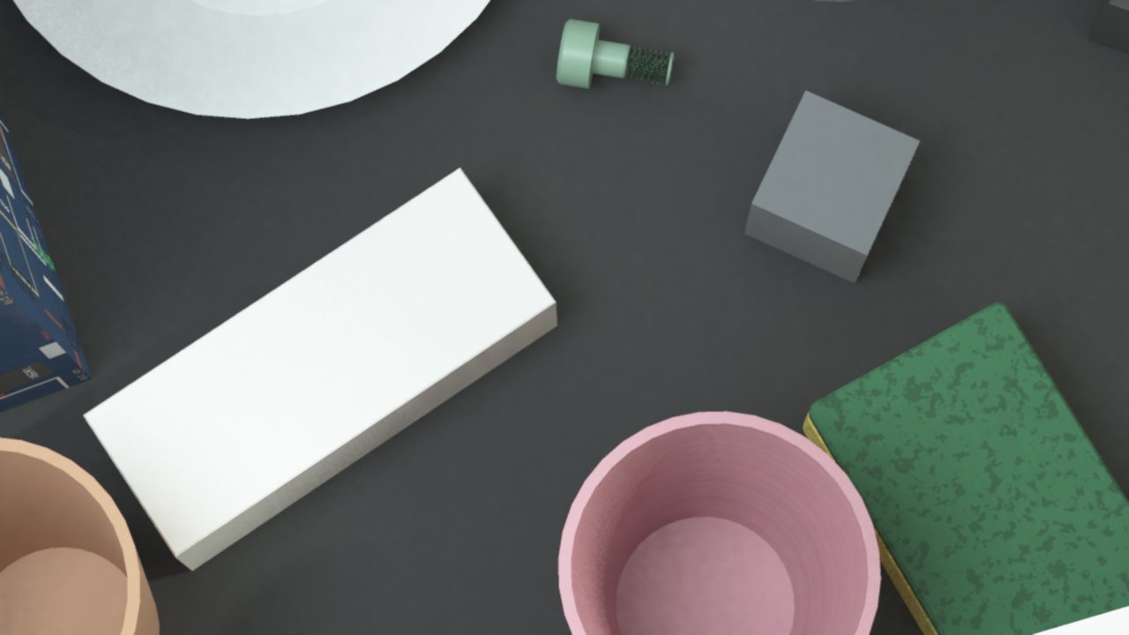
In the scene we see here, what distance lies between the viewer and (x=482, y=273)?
622mm

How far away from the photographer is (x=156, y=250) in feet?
2.146

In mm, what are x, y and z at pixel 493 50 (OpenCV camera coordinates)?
(-21, -79, 668)

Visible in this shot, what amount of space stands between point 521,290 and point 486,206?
0.026 m

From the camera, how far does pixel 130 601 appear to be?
1.777 feet

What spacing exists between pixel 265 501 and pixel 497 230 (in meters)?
0.097

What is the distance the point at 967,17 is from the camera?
669mm

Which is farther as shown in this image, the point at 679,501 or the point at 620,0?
the point at 620,0

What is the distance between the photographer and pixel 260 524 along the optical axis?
2.076 feet

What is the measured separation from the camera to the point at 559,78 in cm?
65.3

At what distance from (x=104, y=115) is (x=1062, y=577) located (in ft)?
0.992

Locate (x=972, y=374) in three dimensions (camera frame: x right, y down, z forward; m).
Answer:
(0.111, 0.015, 0.617)

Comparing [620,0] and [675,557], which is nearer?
[675,557]

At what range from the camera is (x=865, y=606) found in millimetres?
551

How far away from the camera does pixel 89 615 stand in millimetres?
624

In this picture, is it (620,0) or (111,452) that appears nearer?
(111,452)

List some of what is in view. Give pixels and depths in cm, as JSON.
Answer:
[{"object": "block", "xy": [830, 186], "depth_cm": 62.6}]
